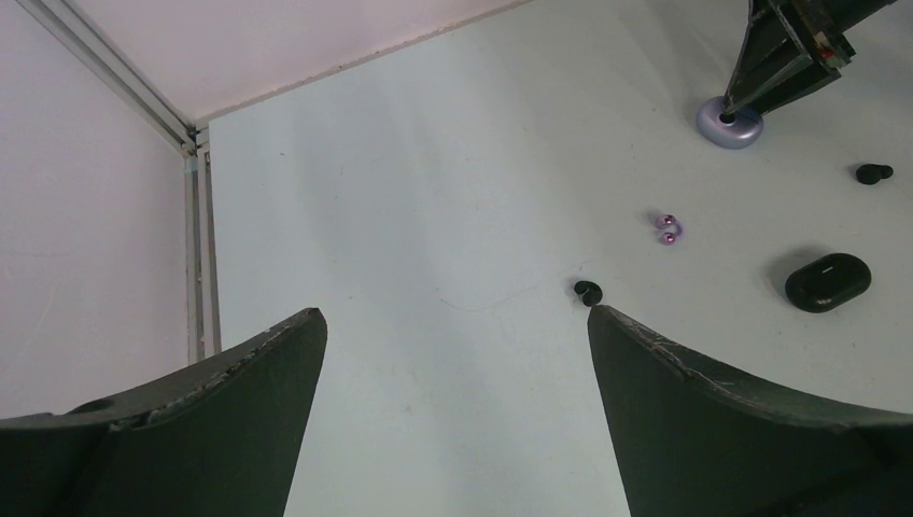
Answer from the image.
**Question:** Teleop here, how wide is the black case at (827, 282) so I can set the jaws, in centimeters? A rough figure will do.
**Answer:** 4 centimeters

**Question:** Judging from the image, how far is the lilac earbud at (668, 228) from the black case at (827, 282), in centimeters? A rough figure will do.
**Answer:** 13 centimeters

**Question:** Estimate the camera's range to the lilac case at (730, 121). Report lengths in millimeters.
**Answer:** 471 millimeters

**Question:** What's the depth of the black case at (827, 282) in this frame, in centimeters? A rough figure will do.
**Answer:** 38 centimeters

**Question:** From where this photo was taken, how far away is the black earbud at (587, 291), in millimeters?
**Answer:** 425 millimeters

